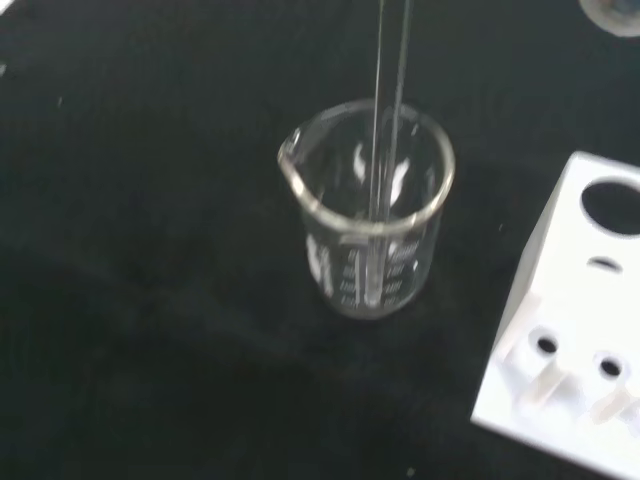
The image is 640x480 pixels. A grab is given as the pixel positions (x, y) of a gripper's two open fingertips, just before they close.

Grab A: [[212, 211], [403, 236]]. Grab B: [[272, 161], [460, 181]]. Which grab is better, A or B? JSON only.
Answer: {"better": "B", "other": "finger_hits_object"}

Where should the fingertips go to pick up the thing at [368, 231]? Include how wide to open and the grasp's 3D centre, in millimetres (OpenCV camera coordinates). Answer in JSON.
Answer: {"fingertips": [[264, 197], [462, 203]], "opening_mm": 90, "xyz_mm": [18, -18, 278]}

